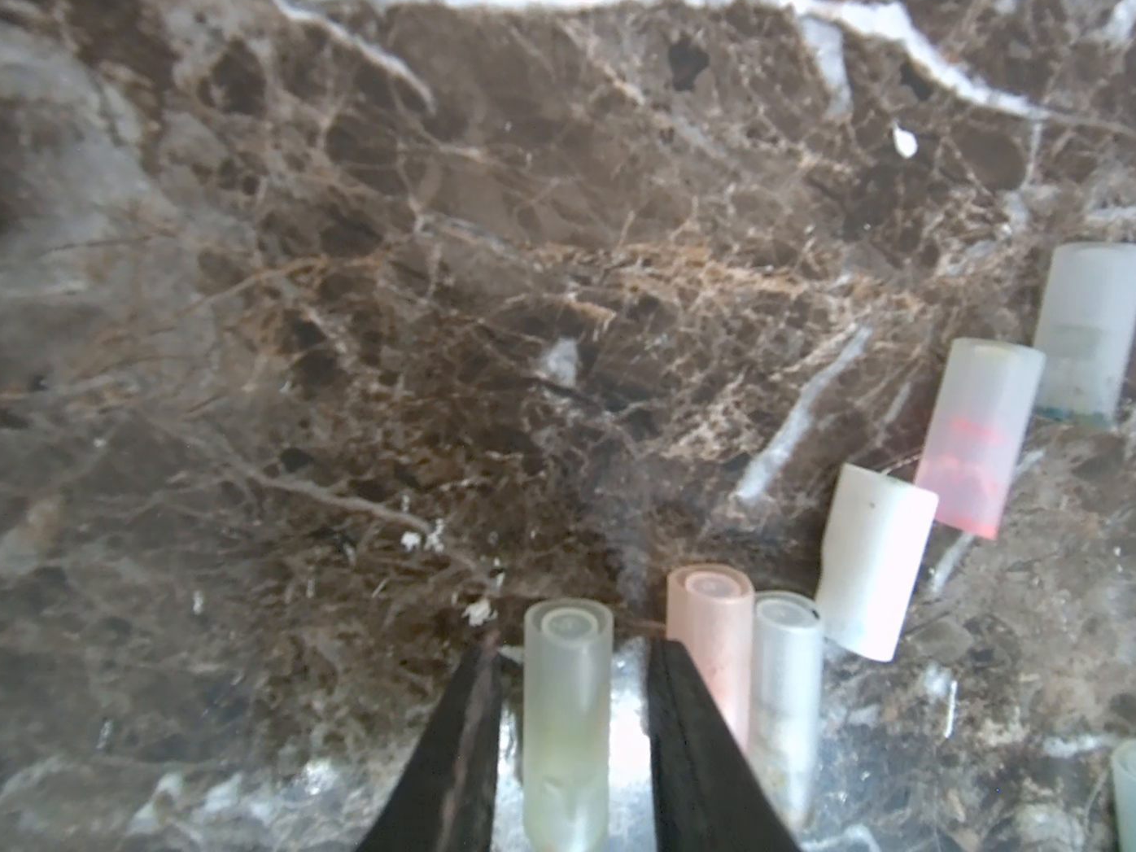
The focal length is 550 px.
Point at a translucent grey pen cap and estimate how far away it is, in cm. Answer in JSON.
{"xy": [789, 633], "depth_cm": 9.9}
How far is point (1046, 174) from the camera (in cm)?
12.2
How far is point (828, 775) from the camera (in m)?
0.118
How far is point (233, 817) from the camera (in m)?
0.090
